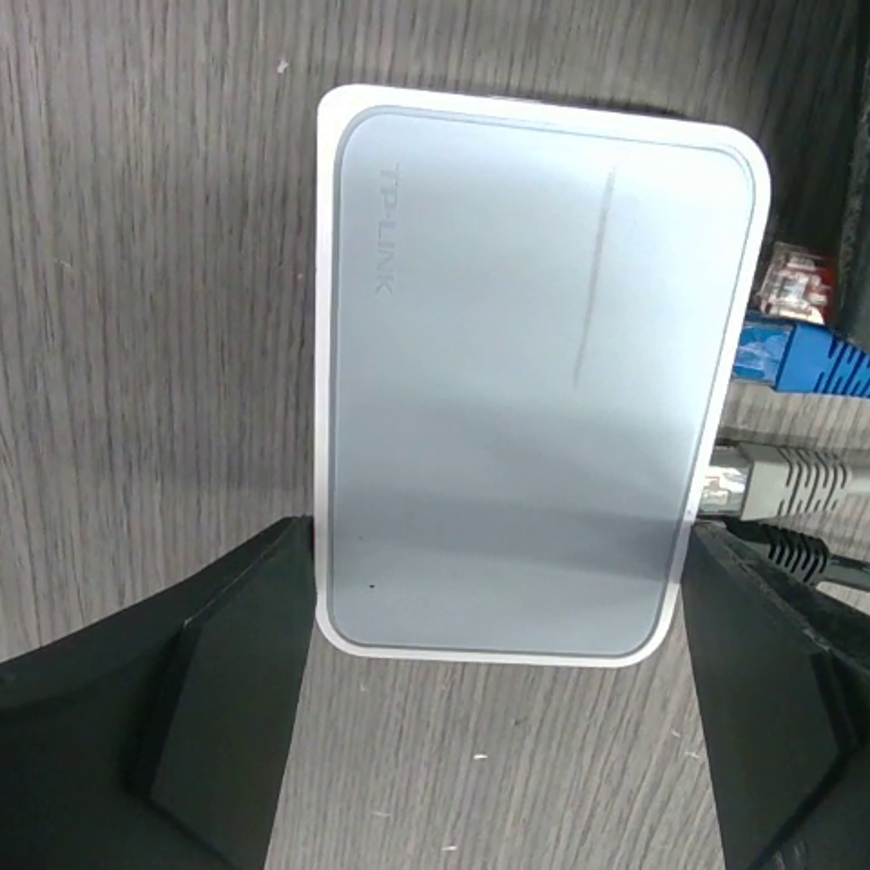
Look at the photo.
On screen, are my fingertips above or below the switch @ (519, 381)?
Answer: below
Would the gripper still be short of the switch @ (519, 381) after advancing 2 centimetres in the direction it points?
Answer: no
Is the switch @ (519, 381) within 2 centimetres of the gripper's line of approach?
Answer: no
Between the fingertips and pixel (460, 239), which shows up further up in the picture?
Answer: pixel (460, 239)
